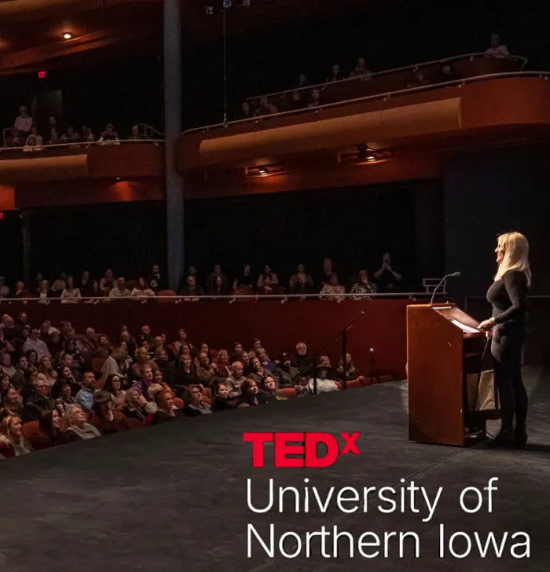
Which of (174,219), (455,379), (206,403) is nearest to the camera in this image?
(455,379)

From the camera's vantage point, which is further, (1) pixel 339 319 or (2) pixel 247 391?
(1) pixel 339 319

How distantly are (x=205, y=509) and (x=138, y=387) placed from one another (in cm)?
461

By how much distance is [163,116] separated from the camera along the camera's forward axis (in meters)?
18.4

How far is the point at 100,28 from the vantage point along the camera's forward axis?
17.0 m

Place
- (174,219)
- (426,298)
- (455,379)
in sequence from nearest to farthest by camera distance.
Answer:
1. (455,379)
2. (426,298)
3. (174,219)

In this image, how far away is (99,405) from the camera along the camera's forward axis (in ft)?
21.8

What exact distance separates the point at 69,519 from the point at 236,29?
1423 centimetres

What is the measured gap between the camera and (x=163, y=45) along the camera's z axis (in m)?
17.1

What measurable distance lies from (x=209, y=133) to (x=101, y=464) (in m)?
10.8

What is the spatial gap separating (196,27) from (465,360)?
512 inches

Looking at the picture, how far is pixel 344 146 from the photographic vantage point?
12758 mm

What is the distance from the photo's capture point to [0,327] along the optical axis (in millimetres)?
11383

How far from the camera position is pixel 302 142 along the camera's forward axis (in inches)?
514

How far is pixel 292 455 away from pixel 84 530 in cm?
154

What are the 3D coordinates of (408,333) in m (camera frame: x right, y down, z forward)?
(0.74, 0.26, 4.64)

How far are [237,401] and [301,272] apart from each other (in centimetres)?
567

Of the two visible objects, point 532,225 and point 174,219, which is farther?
point 174,219

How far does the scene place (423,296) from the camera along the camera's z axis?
11.5 m

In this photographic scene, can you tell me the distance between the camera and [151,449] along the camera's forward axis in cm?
468

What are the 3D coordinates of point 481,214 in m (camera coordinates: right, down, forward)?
(3.04, -1.05, 12.29)

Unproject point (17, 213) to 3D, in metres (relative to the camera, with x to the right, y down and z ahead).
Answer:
(-5.84, -1.63, 18.94)
